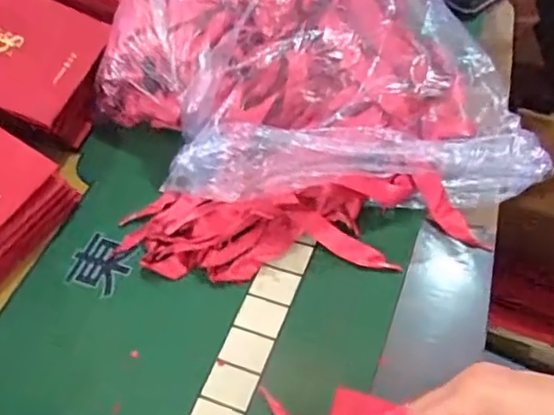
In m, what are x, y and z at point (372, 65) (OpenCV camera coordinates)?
(0.090, -0.134, 0.541)

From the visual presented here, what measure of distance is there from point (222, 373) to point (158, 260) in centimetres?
11.9

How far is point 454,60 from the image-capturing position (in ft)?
1.710

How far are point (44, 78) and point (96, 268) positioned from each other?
20.6 centimetres

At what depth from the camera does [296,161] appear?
0.480m

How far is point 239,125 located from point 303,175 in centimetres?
6.9

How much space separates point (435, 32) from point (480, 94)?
70 mm

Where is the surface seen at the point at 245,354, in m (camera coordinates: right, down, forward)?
(-0.025, 0.119, 0.477)

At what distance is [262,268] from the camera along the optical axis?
1.701ft

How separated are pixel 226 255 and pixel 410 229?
16.8cm

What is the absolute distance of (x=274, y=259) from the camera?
1.714 ft

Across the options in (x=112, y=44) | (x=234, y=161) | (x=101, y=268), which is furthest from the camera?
(x=112, y=44)

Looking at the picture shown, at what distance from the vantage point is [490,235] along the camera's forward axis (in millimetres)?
505

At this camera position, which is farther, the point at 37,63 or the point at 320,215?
the point at 37,63

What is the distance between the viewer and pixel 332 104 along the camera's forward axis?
0.519 m

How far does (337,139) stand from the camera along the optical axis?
48.6cm

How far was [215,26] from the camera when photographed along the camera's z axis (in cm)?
49.6

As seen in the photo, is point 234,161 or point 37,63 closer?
point 234,161

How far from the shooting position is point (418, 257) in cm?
51.5

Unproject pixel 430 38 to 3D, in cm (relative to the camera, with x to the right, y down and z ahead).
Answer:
(14.3, -15.6, 52.8)

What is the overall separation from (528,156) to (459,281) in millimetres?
126

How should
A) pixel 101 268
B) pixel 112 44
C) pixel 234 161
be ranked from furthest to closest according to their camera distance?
pixel 112 44 → pixel 101 268 → pixel 234 161
